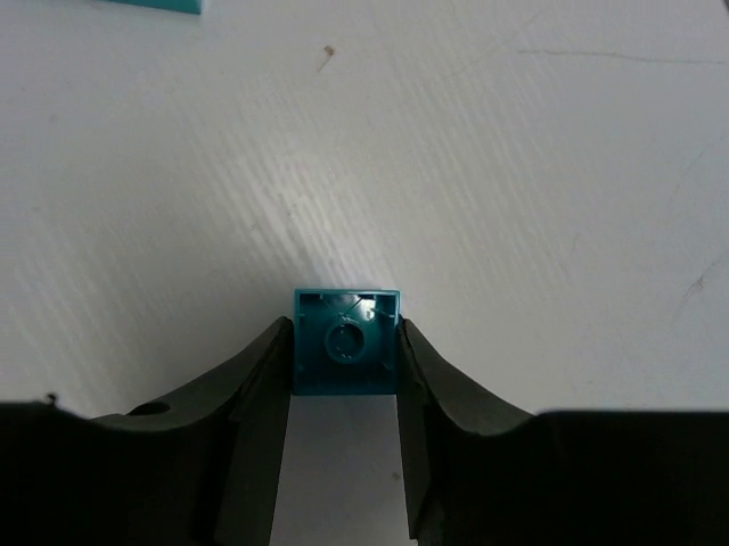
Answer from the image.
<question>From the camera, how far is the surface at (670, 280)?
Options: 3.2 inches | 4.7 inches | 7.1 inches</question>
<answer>7.1 inches</answer>
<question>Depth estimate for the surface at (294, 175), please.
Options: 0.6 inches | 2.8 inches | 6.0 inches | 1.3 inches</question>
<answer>6.0 inches</answer>
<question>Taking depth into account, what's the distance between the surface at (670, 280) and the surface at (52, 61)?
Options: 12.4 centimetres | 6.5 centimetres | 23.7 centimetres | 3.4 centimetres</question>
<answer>23.7 centimetres</answer>
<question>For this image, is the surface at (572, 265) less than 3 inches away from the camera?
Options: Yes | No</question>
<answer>No</answer>
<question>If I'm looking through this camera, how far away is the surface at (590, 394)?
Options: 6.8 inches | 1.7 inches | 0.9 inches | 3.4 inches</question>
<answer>6.8 inches</answer>
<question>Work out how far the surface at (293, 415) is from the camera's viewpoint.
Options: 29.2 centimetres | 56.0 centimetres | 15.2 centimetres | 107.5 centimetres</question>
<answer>15.2 centimetres</answer>
